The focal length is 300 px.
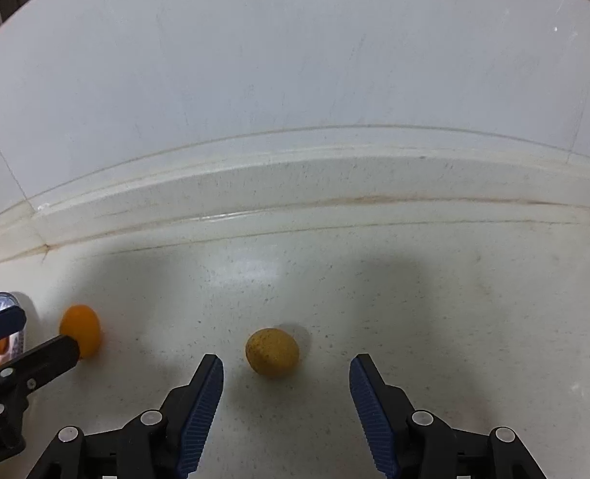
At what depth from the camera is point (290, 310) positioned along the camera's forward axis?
0.571 ft

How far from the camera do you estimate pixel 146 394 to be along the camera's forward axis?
0.455ft

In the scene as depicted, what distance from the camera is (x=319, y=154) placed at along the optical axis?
0.22 metres

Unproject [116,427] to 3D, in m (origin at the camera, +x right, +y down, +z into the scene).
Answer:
(-0.103, 0.104, 0.122)

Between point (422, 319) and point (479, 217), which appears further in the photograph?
point (479, 217)

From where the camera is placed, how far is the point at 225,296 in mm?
186

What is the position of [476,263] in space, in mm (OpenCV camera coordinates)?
(132, 13, 188)

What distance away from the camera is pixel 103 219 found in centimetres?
23.9

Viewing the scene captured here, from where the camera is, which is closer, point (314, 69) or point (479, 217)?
point (314, 69)

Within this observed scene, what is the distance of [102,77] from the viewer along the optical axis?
163 mm

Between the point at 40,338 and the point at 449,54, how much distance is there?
15.13 inches

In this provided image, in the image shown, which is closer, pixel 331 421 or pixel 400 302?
pixel 331 421

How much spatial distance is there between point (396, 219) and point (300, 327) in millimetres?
117

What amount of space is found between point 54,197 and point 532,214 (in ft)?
1.55

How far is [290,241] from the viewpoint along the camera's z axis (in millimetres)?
216

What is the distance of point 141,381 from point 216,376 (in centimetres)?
8.0

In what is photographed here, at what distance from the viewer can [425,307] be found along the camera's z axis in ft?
0.55
